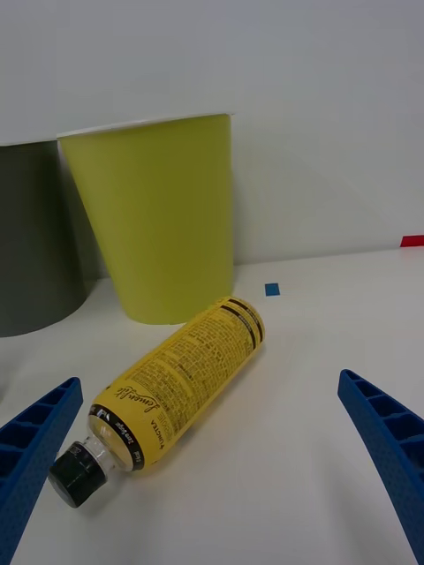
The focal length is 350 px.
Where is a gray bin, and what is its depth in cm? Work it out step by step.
Pixel: (36, 238)
Opposite edges: (43, 142), (43, 327)
Apparent size = 327 - 142 = 185 px
Physical size: about 23.5 cm
Depth = focal length * physical size / apparent size = 350 * 23.5 / 185 = 44.5 cm
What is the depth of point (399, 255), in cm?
52.9
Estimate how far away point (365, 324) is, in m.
0.378
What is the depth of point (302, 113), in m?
0.470
